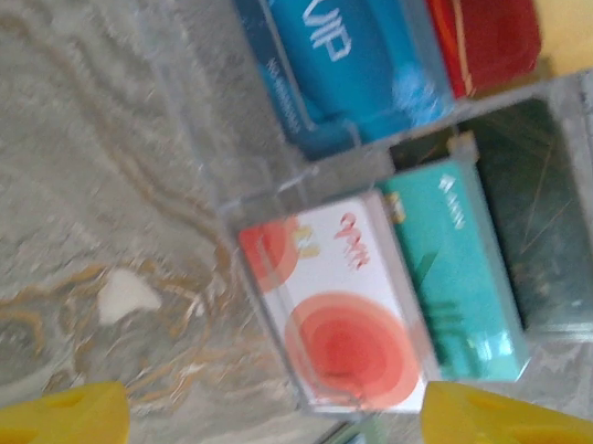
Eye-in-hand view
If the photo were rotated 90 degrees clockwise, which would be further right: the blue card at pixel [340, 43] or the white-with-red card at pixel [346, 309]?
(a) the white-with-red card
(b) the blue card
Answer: (b) the blue card
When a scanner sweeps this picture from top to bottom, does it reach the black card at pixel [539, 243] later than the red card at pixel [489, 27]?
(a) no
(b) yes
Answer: (b) yes
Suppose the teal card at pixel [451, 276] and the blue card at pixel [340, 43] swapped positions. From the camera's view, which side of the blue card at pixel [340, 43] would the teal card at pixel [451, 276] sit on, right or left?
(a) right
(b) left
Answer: (b) left
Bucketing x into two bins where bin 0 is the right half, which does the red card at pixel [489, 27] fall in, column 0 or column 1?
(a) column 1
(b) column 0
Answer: (b) column 0
